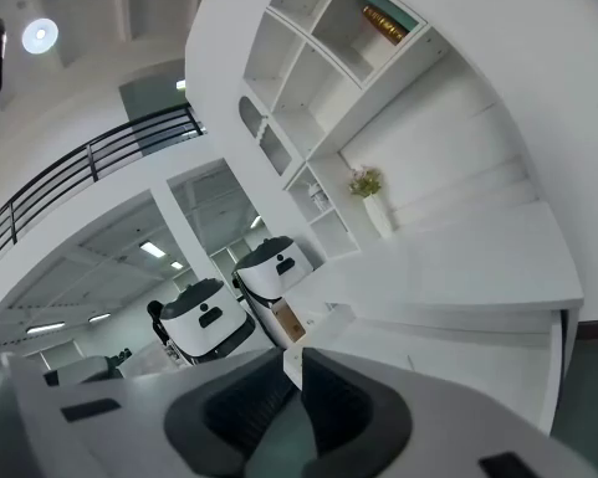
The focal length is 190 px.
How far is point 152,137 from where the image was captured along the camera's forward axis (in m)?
2.117

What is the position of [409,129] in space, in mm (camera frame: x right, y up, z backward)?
(460, 459, -670)

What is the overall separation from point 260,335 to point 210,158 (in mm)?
2181

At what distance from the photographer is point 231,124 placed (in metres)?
1.707

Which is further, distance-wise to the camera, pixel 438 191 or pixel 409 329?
pixel 438 191

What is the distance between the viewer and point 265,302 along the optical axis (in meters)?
1.362

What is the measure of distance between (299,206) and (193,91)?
2.497 metres

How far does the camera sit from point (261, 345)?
4.131 ft

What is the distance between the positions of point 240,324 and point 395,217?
1.204m

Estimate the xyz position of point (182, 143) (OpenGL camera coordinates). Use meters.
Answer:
(-1.490, 1.272, -2.057)

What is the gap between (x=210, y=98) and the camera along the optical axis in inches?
69.12

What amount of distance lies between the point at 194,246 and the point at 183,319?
1.070 meters

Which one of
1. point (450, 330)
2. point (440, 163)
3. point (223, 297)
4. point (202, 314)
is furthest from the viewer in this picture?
point (223, 297)

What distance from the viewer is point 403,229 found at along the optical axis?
0.856 m

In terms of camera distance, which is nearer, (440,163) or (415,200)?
(440,163)

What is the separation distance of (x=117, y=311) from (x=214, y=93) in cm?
651.8

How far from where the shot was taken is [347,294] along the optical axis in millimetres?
563

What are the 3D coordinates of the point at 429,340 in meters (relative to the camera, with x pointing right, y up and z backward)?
(0.309, -0.231, -0.353)

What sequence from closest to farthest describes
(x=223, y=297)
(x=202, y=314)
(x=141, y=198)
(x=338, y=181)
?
(x=338, y=181) < (x=202, y=314) < (x=223, y=297) < (x=141, y=198)

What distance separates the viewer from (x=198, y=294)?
1120 millimetres

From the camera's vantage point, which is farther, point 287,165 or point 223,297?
point 223,297

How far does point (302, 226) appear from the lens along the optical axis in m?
1.672

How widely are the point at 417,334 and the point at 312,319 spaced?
0.481 m
